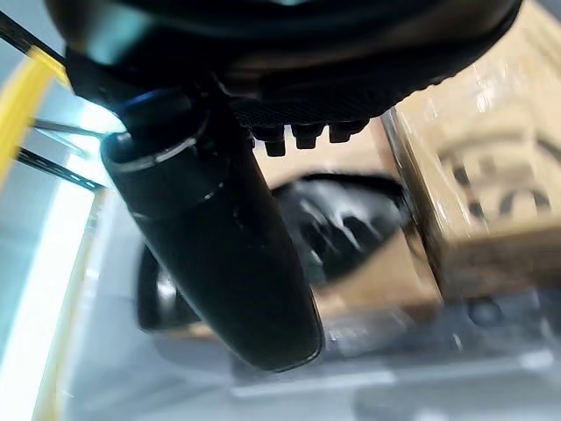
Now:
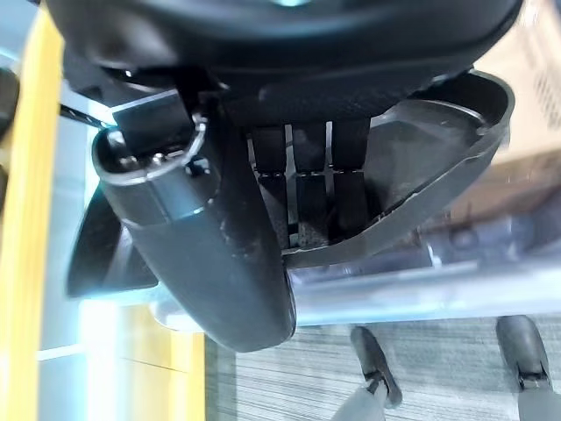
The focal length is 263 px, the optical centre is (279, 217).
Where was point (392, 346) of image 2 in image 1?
out of view
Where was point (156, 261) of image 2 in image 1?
on the gripper
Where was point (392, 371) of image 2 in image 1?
out of view
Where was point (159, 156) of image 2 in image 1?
moved
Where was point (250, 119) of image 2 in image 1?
on the gripper
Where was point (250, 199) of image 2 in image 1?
on the gripper
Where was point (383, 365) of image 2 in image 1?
out of view
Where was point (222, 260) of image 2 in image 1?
moved
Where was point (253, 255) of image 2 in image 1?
on the gripper
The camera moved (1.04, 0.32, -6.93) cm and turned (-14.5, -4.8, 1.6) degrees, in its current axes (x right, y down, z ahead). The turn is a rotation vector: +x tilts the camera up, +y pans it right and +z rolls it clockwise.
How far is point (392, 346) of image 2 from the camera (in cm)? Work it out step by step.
Same point in image 1: out of view, so can't triangulate
Depth ≈ 62.9 cm
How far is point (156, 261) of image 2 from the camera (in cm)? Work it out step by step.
Same point in image 1: it moves with the camera, so can't triangulate
Depth ≈ 6.4 cm
